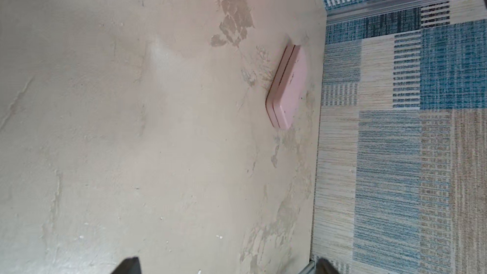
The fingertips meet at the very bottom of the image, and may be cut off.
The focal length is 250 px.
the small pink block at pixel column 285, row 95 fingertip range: 35.5cm.
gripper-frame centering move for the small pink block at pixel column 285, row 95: Right 9.7cm and down 5.0cm.
